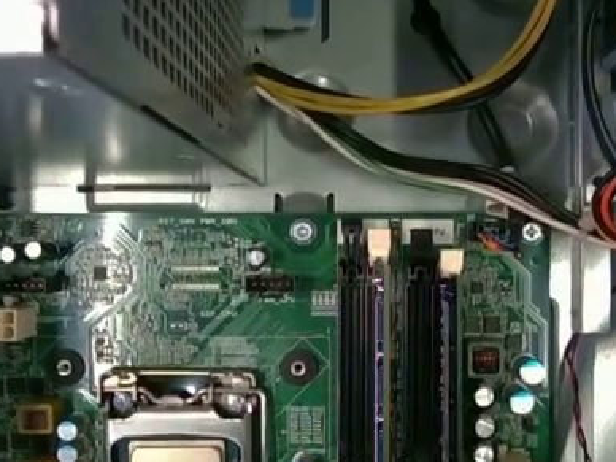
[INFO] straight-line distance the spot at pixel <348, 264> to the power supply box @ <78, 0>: 13.8 cm
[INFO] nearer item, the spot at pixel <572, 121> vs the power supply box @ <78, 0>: the power supply box @ <78, 0>
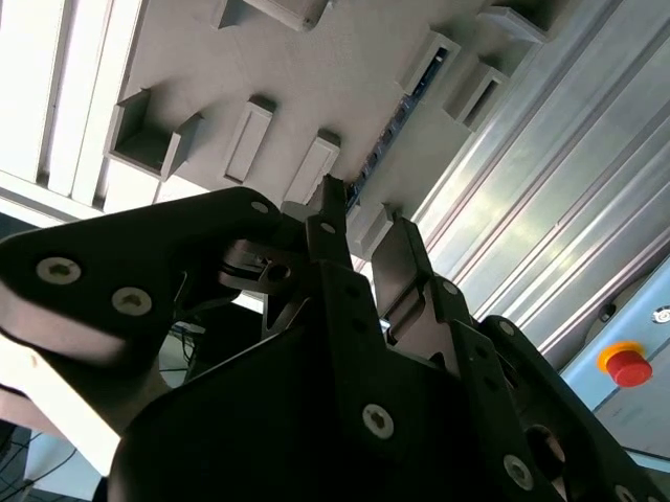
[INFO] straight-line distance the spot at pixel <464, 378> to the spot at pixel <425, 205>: 23.1 cm
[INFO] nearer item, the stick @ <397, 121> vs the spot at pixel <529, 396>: the spot at pixel <529, 396>
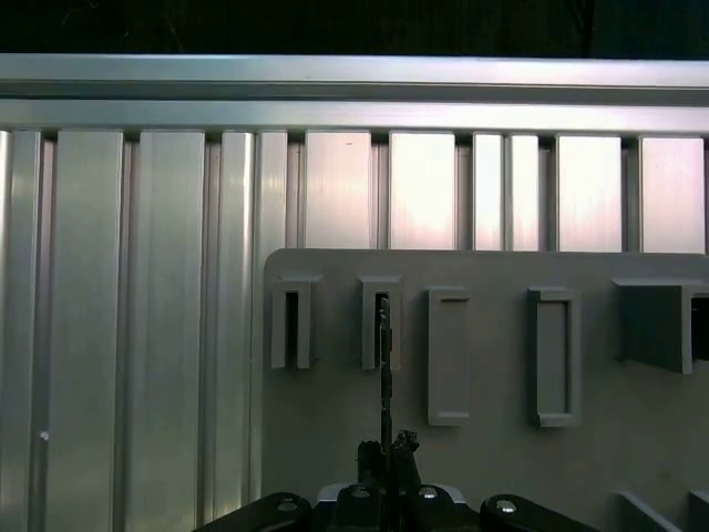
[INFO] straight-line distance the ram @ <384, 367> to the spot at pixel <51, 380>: 16.1 cm
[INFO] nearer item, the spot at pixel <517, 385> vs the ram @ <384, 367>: the ram @ <384, 367>
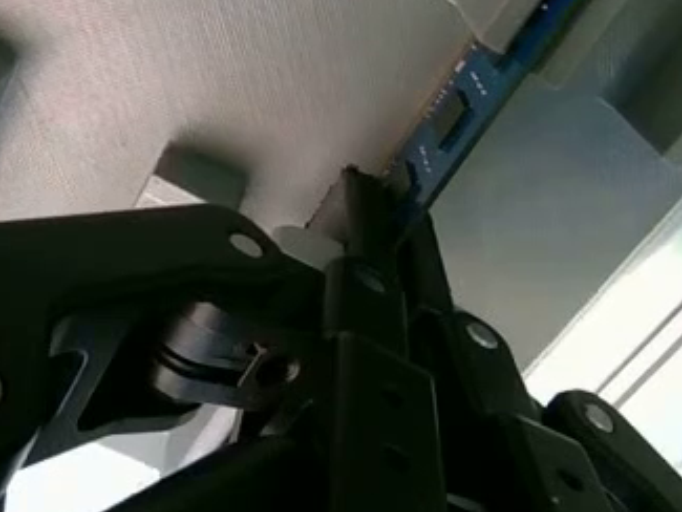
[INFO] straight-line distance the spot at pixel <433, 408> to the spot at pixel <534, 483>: 1.4 cm
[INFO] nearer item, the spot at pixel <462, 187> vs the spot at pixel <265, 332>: the spot at pixel <265, 332>
